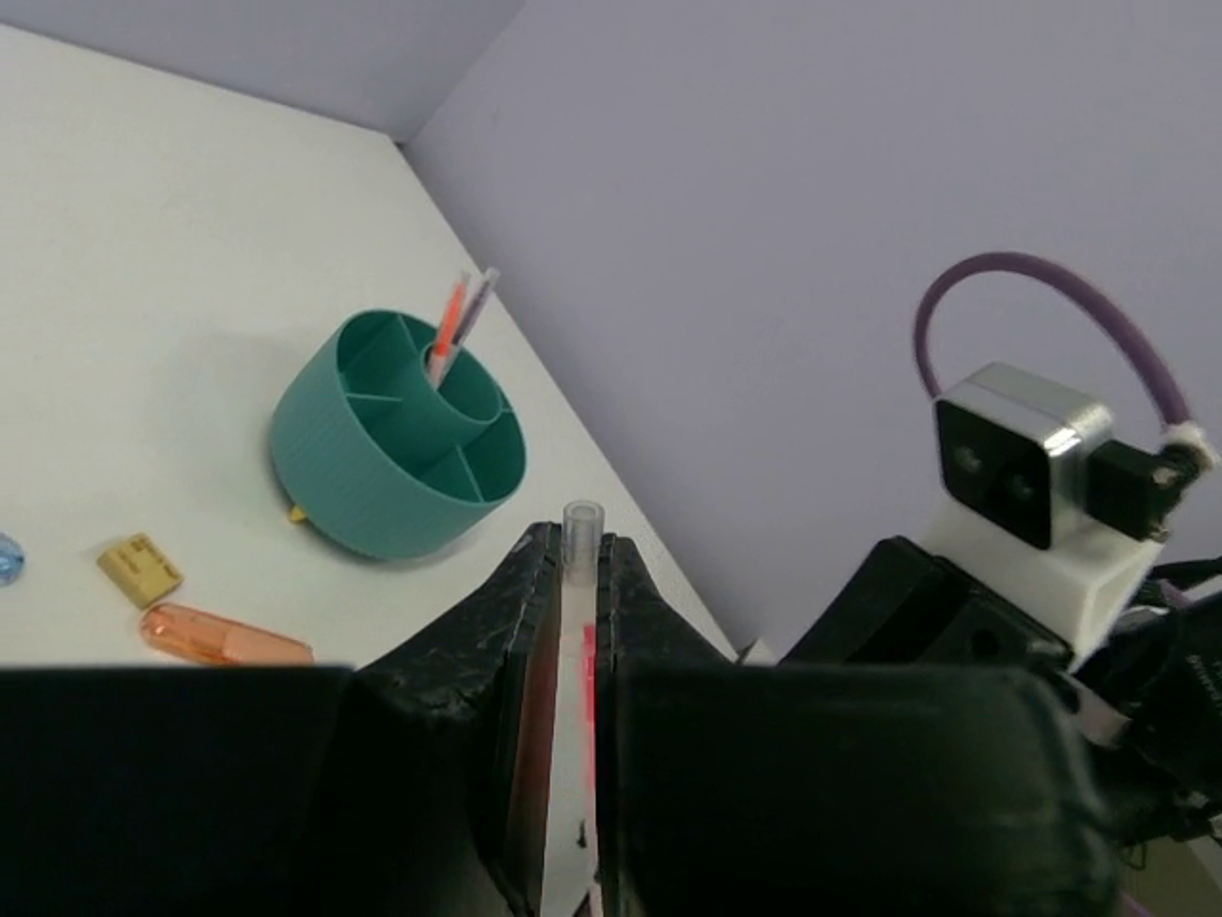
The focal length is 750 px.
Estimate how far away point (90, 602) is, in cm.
34.4
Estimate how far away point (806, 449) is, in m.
0.753
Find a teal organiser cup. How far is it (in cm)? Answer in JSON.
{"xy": [409, 497], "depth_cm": 42.3}
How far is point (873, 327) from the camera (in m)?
0.703
